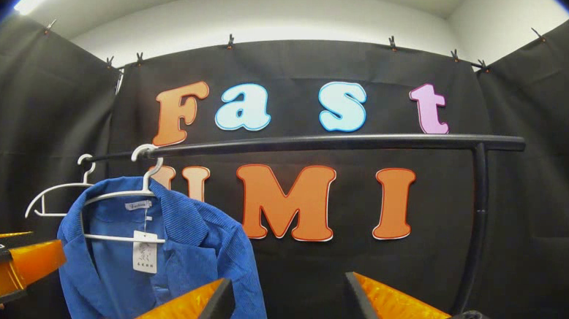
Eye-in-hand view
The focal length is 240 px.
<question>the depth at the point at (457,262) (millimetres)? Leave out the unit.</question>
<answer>729</answer>
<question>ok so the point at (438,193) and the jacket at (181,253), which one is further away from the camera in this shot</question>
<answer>point at (438,193)</answer>
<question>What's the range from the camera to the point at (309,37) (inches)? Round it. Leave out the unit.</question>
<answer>44</answer>
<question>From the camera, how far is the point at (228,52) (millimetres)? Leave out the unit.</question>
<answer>1100</answer>
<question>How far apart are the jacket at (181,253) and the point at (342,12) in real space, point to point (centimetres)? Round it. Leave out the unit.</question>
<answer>160</answer>
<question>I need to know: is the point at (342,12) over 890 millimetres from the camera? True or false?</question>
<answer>true</answer>
